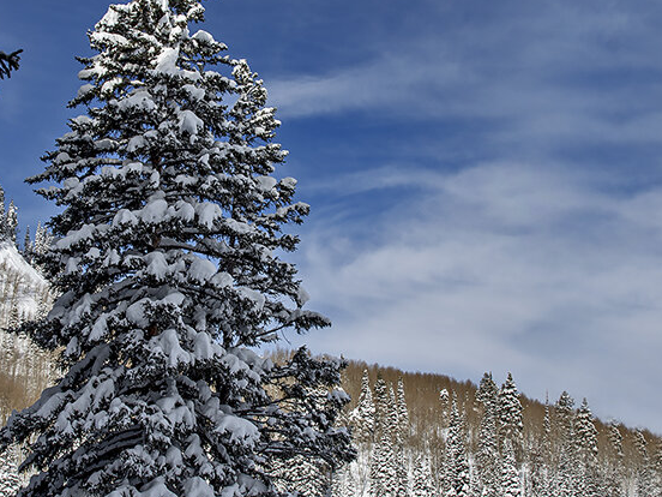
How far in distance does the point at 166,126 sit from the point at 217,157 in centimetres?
93

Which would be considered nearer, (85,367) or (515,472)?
(85,367)

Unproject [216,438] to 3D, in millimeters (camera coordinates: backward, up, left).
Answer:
(-9612, -2533, 1548)

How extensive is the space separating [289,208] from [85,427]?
5973mm

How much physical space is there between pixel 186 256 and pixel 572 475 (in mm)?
77308

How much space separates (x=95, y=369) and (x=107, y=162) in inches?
135

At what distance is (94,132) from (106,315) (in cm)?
343

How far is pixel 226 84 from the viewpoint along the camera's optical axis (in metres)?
12.2

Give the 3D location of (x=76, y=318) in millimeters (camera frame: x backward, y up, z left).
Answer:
(-10096, -1004, 3664)

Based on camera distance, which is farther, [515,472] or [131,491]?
[515,472]

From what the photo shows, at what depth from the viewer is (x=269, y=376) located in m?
10.8

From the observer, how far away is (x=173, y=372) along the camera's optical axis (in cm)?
981

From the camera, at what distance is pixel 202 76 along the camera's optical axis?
39.0 ft

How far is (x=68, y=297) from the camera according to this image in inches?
425

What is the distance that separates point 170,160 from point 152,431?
4390mm

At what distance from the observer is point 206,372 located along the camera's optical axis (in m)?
10.6

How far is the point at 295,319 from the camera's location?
38.0ft

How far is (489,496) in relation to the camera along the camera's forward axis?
73898mm

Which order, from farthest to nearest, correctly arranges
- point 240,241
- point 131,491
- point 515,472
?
point 515,472, point 240,241, point 131,491

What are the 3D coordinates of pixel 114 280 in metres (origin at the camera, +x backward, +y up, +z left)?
(-11.16, -0.50, 3.42)

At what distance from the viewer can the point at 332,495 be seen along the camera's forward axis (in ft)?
228

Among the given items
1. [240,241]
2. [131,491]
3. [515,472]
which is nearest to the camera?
[131,491]

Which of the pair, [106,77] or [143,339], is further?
[106,77]
